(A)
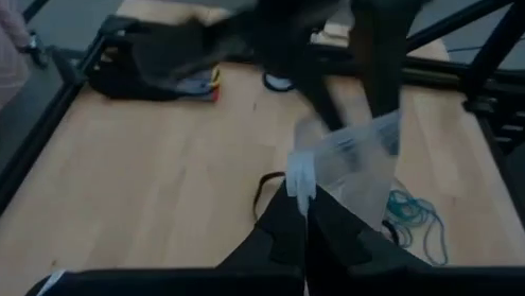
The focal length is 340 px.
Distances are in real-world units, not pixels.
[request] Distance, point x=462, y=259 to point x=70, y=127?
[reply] 60.2 cm
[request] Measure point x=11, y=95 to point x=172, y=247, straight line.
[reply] 118.1 cm
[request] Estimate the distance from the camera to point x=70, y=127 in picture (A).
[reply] 54.0 cm
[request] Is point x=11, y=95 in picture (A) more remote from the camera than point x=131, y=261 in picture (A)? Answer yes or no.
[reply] yes
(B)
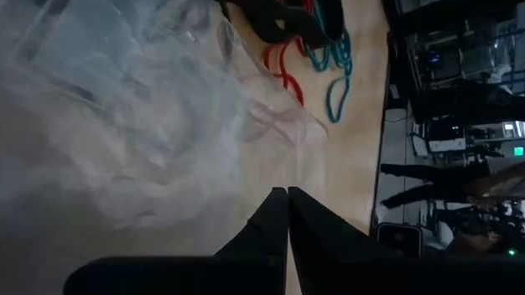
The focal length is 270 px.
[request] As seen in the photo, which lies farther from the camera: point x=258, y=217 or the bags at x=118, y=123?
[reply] the bags at x=118, y=123
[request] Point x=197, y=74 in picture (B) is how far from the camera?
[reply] 12.9 cm
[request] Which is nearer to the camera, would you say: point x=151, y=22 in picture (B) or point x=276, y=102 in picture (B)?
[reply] point x=151, y=22 in picture (B)
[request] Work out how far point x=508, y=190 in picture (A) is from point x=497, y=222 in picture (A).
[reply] 7.4 cm
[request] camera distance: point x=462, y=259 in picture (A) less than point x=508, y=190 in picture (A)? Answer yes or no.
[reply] yes
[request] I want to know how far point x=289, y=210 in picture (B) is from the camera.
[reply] 8.5 cm
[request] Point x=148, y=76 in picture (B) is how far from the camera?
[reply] 10.8 cm
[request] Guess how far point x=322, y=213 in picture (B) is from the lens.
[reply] 7.9 cm
